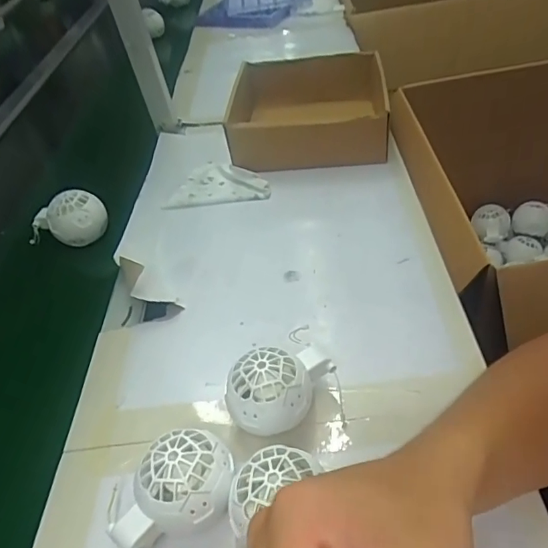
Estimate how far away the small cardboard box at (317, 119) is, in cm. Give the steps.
Edge pixels: (225, 111), (389, 111)
True size ≈ 23.3 cm
Size in the image = 389 - 225 = 164 px
Focal length ≈ 490 px
Depth = focal length · true size / size in the image = 490 · 23.3 / 164 = 69.6 cm
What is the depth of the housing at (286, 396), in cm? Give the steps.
Edge pixels: (229, 371), (334, 370)
True size ≈ 7.7 cm
Size in the image = √((334 - 229)² + (371 - 370)²) = 105 px
Depth = focal length · true size / size in the image = 490 · 7.7 / 105 = 35.9 cm
